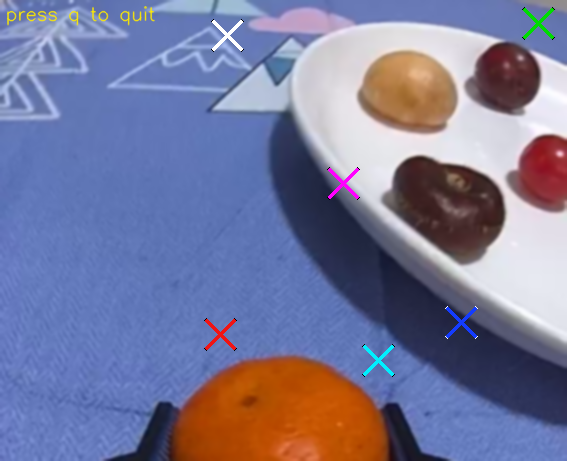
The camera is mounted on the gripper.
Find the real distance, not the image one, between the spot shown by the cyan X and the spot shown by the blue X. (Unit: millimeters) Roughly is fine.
Measured in 3D, the distance from the spot shown by the cyan X to the spot shown by the blue X is 35mm.

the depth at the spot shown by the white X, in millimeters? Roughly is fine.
Relative to the camera, the spot shown by the white X sits at a depth of 317mm.

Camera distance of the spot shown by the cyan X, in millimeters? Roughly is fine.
In camera coordinates, the spot shown by the cyan X has a depth of 147mm.

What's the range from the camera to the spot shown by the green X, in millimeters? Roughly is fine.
The spot shown by the green X has a depth from the camera of 469mm.

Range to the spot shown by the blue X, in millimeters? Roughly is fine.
The depth at the spot shown by the blue X is 161mm.

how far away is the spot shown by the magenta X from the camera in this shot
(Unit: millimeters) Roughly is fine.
In this image, the depth of the spot shown by the magenta X is roughly 148mm.

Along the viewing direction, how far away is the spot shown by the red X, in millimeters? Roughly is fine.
In camera coordinates, the spot shown by the red X has a depth of 148mm.

